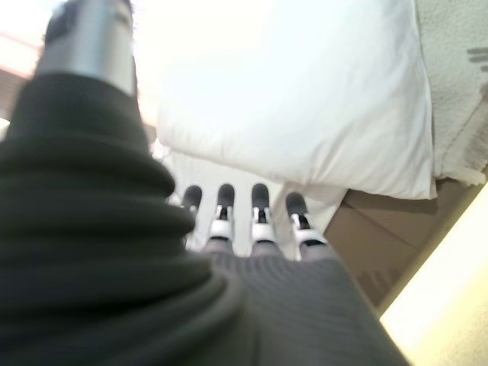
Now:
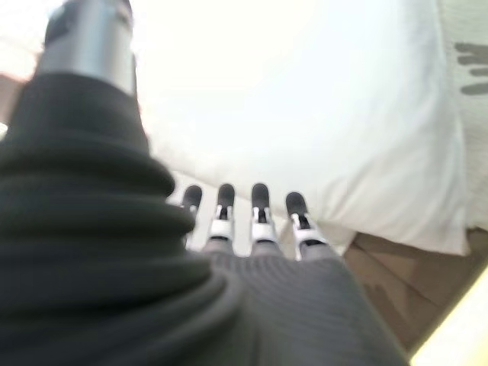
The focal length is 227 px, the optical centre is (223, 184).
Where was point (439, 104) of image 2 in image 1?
[409, 70]
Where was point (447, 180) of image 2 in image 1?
[415, 137]
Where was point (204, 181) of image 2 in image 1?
[208, 156]
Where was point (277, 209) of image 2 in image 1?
[273, 174]
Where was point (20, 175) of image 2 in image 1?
on the gripper
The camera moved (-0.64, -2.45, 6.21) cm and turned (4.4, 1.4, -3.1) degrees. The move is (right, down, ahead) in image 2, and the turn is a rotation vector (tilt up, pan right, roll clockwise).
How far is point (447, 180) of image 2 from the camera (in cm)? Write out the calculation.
Same point in image 1: (415, 137)
Lens distortion: small
Corrected for the turn = (415, 137) rotated by (-4.4, -1.4, 3.1) degrees = (405, 166)
Shift in x = 405 - 447 = -42 px
Pixels from centre = 405 - 223 = 182 px
Depth = (focal length · move right - pixels from centre · move ahead) / shift = (227 · (-0.64) - 182 · 6.21) / (-42) = (-145.28 - 1130.22) / (-42) = -1275.5 / (-42) = 30.4 cm
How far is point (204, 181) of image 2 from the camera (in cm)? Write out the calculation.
Same point in image 1: (208, 156)
Lens distortion: small
Corrected for the turn = (208, 156) rotated by (-4.4, -1.4, 3.1) degrees = (204, 173)
Shift in y = 173 - 181 = -8 px, too small to triangulate
Depth ≈ 61.5 cm
